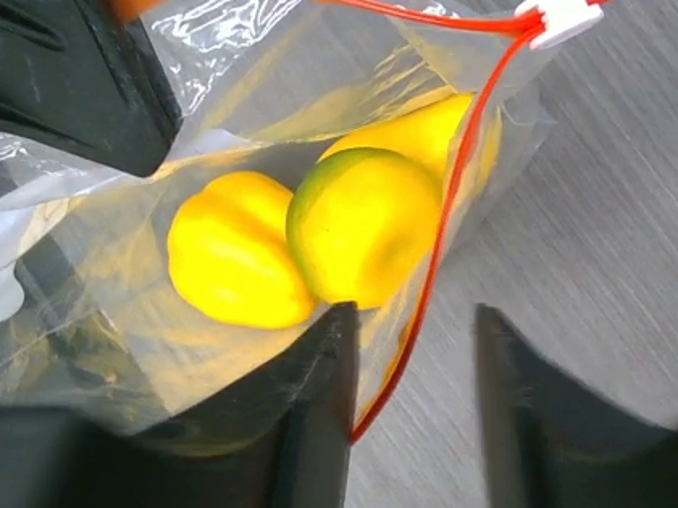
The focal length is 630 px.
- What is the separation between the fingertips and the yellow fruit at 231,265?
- My estimate: 18.1 cm.
